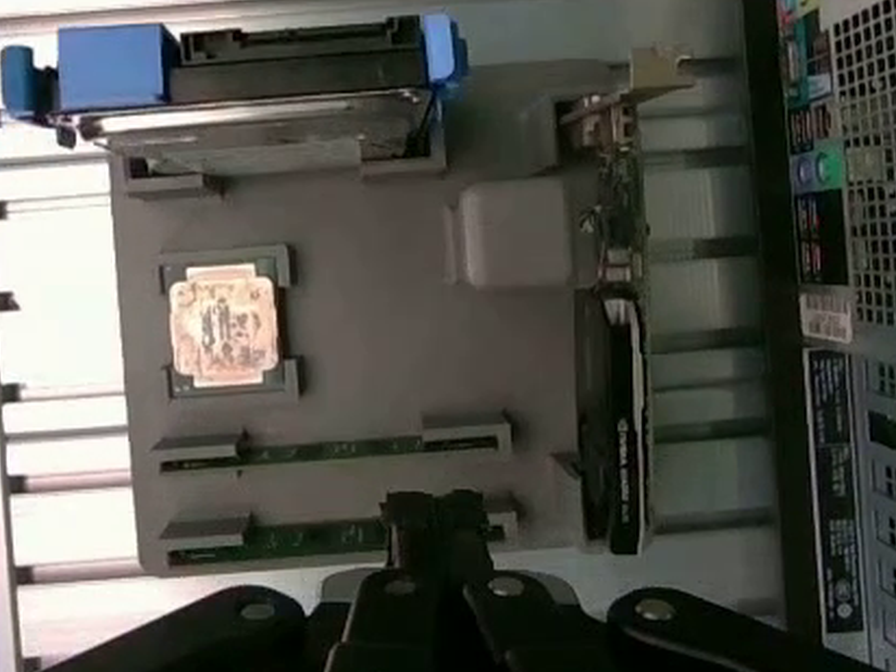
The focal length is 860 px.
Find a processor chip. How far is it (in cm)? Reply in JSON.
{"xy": [222, 303], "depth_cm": 34.9}
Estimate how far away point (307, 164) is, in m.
0.332
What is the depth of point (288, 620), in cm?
9.8
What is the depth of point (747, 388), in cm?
37.4
